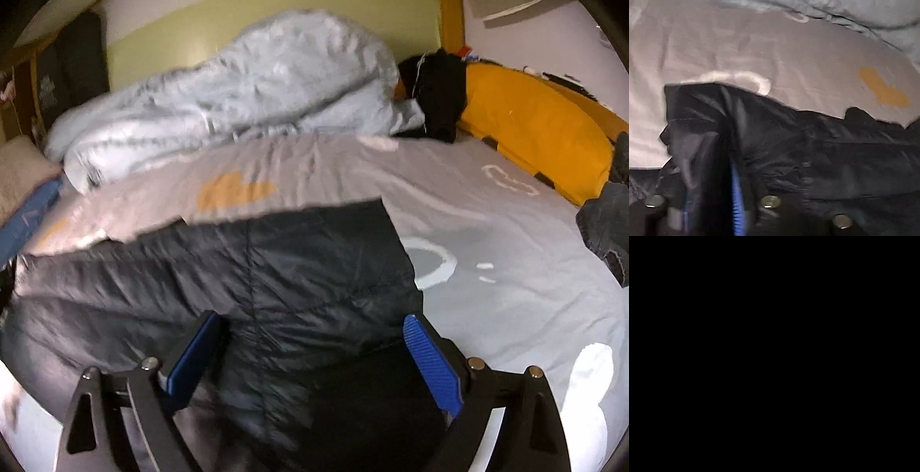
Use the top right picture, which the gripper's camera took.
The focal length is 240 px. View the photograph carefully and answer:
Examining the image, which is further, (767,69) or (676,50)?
(767,69)

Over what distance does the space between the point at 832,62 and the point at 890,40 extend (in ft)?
1.081

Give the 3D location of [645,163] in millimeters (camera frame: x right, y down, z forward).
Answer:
(-101, 39, 167)

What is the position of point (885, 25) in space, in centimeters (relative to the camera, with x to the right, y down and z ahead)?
(31.8, -23.4, 56.4)

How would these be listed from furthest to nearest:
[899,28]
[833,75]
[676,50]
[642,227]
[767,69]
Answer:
[899,28], [833,75], [767,69], [676,50], [642,227]

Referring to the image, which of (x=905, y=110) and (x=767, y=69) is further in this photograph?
(x=905, y=110)

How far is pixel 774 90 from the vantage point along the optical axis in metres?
0.310

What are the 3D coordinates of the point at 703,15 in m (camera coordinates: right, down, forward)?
(-0.124, -0.188, 0.389)

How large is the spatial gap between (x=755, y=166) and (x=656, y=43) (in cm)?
23.8

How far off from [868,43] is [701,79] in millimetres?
477

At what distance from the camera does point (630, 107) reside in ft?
0.645

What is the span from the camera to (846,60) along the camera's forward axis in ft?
1.471

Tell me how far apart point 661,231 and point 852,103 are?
331 mm

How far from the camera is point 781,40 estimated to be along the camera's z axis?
41.3 centimetres

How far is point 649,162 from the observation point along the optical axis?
169 millimetres

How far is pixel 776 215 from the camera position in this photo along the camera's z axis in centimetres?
7.9

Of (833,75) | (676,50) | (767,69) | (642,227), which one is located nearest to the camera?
(642,227)

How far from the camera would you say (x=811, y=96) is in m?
0.328

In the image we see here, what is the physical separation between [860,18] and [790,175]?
1.699 ft

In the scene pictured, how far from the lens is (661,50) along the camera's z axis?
0.278 meters

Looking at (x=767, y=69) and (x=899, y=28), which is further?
(x=899, y=28)

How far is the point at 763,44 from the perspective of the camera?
38.6 cm

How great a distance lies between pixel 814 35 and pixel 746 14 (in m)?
0.148
